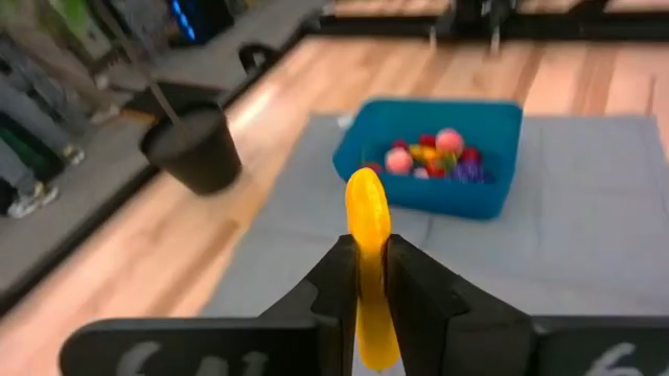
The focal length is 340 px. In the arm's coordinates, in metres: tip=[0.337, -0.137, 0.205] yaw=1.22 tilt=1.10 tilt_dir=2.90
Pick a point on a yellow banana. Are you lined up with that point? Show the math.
Yellow banana: at (368, 225)
Spot straight below the gripper: (369, 250)
Offset right in the image ≈ 0.001 m
Offset up in the image ≈ 0.001 m
Image right, in the arm's axes = (cos(yaw), sin(yaw)) = (cos(1.22), sin(1.22)) = (0.344, 0.939)
Image up, in the arm's axes = (-sin(yaw), cos(yaw)) = (-0.939, 0.344)
Move = offset right * image right + offset up * image up = 0.001 * (0.344, 0.939) + 0.001 * (-0.939, 0.344) = (-0.001, 0.001) m
New position = tip + move = (0.337, -0.137) + (-0.001, 0.001) = (0.336, -0.136) m
Length of the move = sqrt((-0.001)^2 + 0.001^2) = 0.001 m
Lined up (within 0.02 m)? 0.001 < 0.02, so yes
